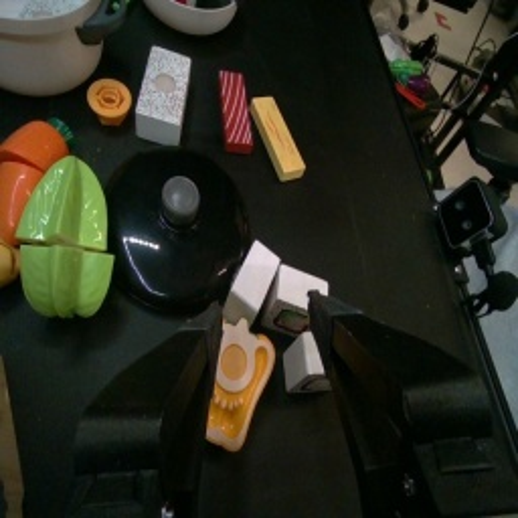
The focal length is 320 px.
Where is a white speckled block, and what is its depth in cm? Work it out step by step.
Pixel: (162, 98)
Edge pixels: (140, 92), (184, 99)
Apparent size = sqrt((184 - 140)^2 + (99 - 92)^2) = 45 px
Real size ≈ 3.8 cm
Depth = focal length * real size / apparent size = 320 * 3.8 / 45 = 27.0 cm
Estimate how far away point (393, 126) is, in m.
0.411
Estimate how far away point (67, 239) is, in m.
0.187
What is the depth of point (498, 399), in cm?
31.2
